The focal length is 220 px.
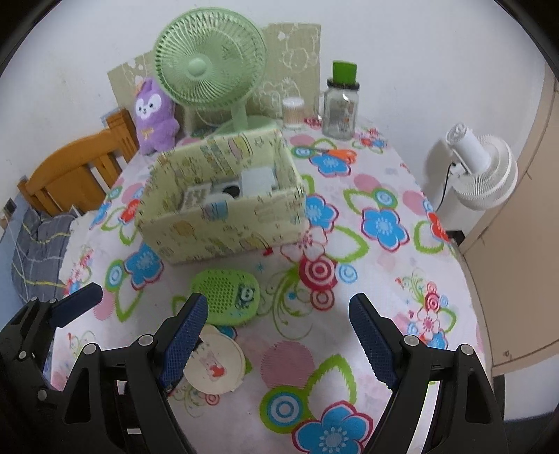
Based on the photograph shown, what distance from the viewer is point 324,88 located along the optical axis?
466mm

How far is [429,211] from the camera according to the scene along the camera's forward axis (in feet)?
1.030

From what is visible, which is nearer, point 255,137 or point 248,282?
point 248,282

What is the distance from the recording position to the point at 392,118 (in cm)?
52.1

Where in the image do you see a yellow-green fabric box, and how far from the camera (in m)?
[216,234], 0.239 m

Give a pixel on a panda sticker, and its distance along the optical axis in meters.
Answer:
(246, 296), 0.243 meters

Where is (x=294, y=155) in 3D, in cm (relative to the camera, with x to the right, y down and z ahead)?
(3.3, -17.2, 41.7)

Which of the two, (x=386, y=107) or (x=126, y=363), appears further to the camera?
(x=386, y=107)

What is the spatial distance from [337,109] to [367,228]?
279mm

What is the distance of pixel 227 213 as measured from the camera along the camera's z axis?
21.6cm

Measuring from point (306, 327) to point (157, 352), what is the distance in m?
0.187

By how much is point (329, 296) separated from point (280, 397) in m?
0.130

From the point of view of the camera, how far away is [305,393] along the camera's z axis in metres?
0.182

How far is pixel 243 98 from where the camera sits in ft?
1.090

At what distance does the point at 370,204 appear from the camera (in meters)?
0.327

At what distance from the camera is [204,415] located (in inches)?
6.59

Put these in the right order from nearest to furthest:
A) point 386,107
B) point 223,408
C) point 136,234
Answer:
1. point 223,408
2. point 136,234
3. point 386,107

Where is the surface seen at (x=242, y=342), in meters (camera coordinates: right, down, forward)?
(-0.039, 0.116, 0.219)

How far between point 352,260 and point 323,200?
0.375ft
